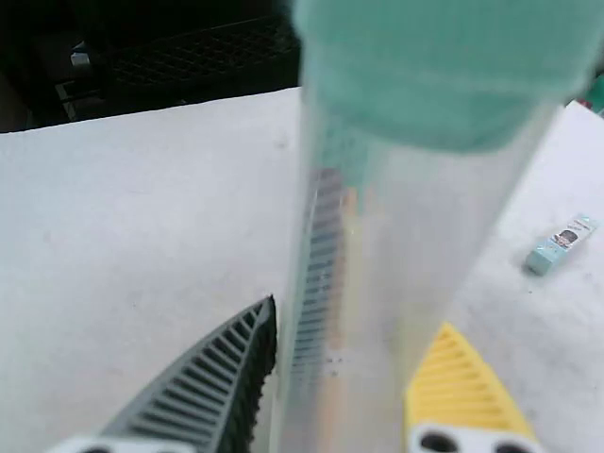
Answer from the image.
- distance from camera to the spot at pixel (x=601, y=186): 0.334 metres
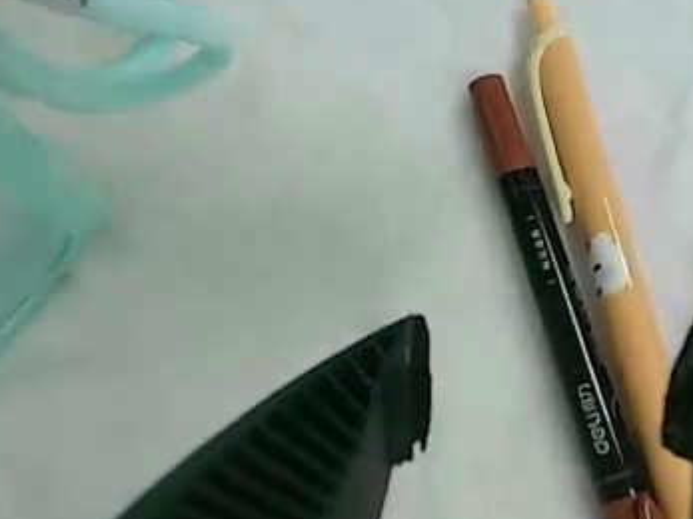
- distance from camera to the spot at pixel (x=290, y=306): 0.220 metres
